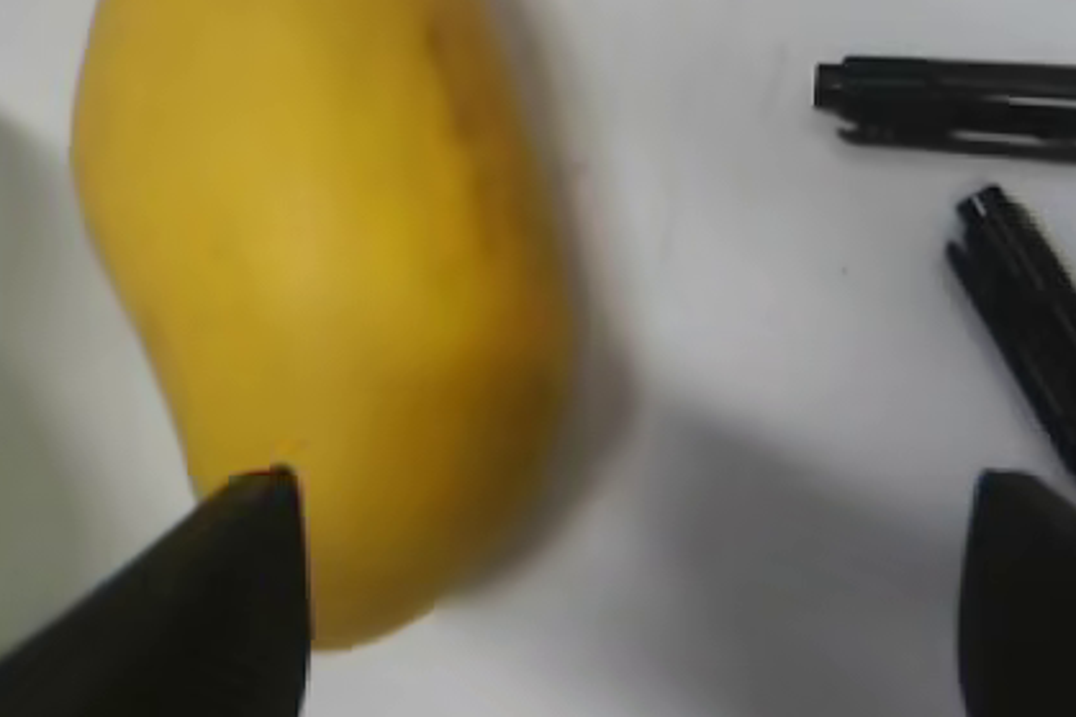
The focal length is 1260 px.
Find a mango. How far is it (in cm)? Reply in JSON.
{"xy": [319, 194], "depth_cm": 16.3}
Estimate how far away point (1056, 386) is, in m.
0.187
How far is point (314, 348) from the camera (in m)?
0.162
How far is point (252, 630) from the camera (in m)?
0.105
